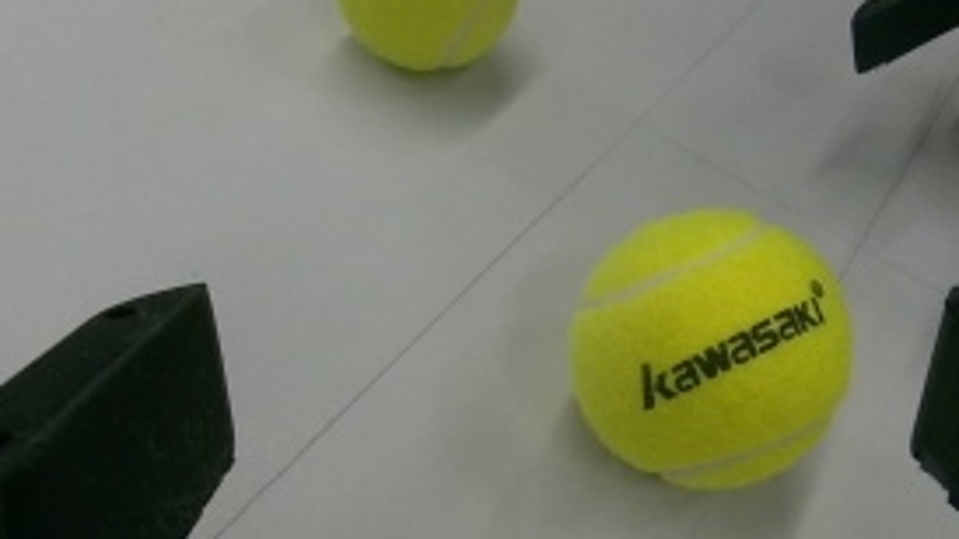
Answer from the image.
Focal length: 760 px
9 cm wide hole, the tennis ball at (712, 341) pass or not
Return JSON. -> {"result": true}
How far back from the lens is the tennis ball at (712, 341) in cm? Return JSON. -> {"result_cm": 15.6}
